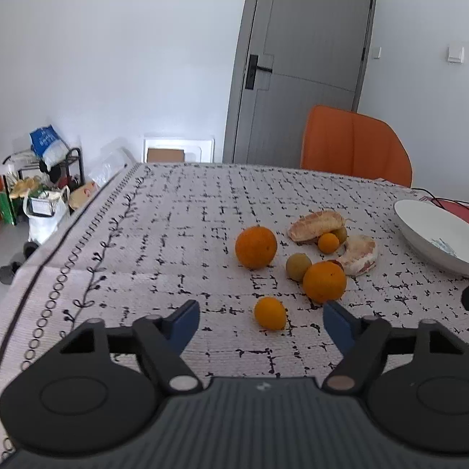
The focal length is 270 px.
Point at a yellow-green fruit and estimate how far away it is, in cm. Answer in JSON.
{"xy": [298, 262], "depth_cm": 25.3}
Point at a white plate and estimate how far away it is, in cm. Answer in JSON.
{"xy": [450, 243], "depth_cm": 38.3}
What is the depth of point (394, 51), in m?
1.182
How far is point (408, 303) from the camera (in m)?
0.249
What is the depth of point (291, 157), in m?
1.780
